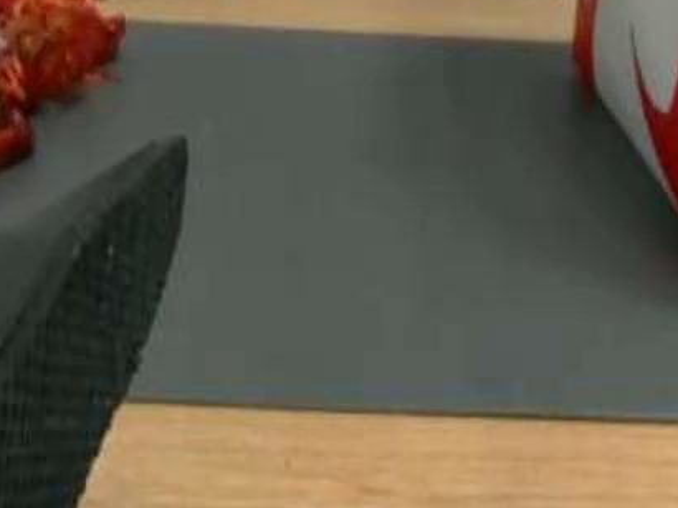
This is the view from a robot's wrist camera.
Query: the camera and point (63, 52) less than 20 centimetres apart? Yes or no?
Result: No.
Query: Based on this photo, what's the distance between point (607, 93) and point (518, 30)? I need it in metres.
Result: 0.21 metres.
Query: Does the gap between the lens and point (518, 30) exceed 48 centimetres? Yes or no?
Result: Yes.
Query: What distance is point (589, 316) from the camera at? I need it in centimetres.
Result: 29 centimetres.
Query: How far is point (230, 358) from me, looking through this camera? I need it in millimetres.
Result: 275 millimetres.
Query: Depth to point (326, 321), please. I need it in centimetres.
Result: 29 centimetres.
